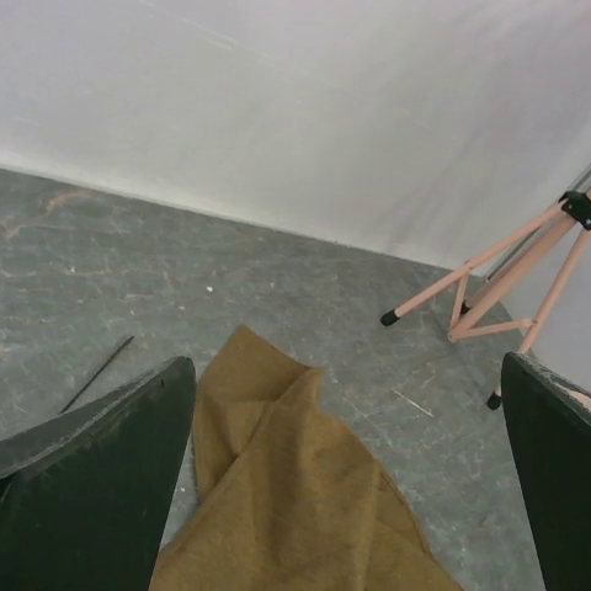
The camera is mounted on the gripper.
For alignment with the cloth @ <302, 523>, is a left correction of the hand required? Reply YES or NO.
YES
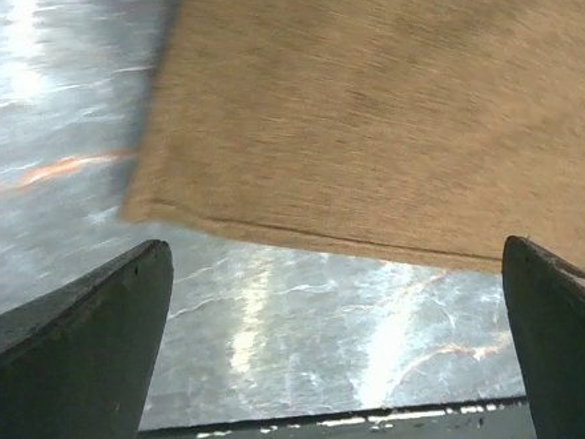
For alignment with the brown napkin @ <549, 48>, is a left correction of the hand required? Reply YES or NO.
NO
